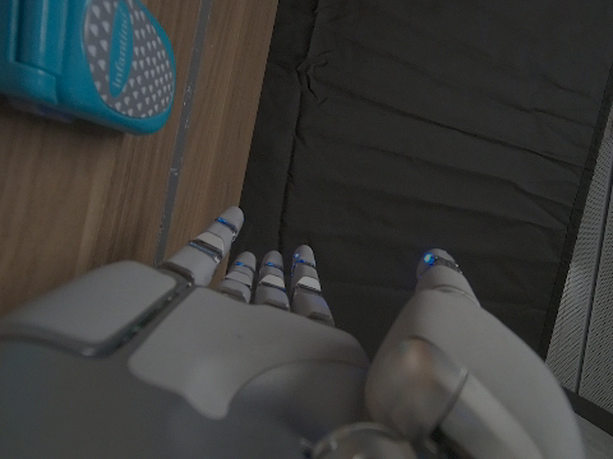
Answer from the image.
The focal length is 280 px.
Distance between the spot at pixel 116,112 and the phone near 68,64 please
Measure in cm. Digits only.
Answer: 2.4
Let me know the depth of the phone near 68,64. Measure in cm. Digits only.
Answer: 9.8
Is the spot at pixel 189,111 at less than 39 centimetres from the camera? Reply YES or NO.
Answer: YES
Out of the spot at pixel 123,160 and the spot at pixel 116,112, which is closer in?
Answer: spot at pixel 116,112
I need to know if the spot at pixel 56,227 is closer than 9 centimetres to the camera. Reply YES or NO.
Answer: NO
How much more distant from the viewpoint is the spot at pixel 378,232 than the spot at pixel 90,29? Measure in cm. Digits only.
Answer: 54.2
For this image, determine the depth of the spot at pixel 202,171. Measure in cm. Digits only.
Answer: 30.4
